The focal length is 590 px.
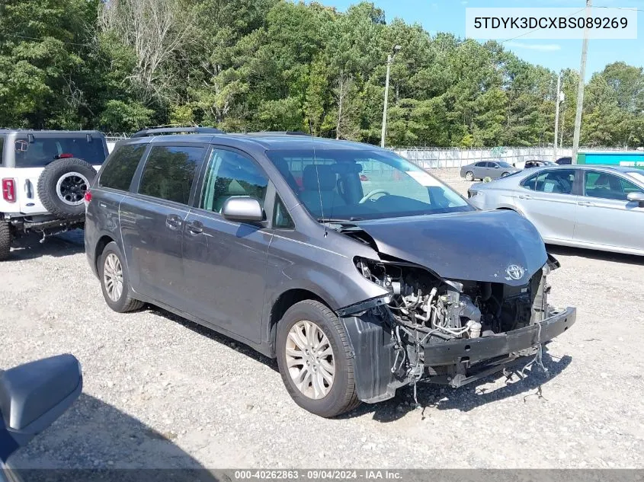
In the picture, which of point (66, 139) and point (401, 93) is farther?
point (401, 93)

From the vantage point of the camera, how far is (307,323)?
13.0 ft

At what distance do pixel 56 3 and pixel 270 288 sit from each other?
37.8 metres

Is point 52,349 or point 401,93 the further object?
point 401,93

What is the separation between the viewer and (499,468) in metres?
3.46

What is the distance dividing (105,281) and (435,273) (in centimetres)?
412

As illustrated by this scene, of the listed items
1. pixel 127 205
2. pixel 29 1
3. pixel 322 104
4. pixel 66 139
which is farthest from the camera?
pixel 322 104

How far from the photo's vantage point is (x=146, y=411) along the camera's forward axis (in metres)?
4.12

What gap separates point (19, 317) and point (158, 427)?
10.3ft

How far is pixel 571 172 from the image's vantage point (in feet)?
32.2

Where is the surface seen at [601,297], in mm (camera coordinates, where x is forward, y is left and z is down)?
(7328, -3487, 703)

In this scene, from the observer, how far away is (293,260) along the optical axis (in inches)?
160

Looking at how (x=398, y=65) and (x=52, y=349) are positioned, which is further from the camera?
(x=398, y=65)

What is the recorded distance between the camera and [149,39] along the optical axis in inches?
1761

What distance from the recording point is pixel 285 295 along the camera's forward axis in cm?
420

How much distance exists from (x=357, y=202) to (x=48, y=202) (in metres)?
5.83

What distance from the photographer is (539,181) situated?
10.2 meters

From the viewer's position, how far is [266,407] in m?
4.18

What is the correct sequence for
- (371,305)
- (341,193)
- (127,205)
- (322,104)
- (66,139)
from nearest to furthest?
(371,305) < (341,193) < (127,205) < (66,139) < (322,104)

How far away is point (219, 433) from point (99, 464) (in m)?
0.75

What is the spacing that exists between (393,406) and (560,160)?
101 feet

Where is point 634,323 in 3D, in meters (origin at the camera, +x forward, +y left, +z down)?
(6.25, -3.32, 0.88)

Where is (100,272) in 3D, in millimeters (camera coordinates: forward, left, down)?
(6484, 2438, 353)
